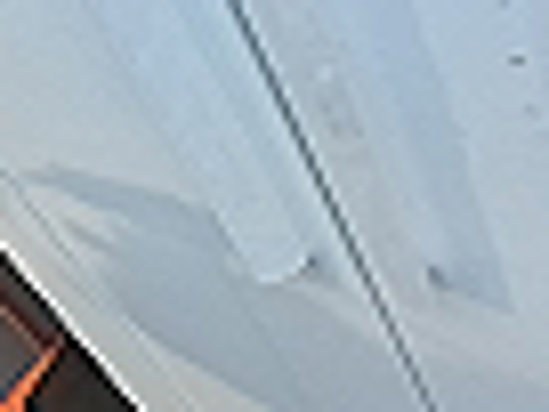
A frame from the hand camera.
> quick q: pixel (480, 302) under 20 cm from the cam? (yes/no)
no
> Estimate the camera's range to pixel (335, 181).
34.9 cm
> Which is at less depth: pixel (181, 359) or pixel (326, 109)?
pixel (326, 109)
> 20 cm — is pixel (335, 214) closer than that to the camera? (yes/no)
no
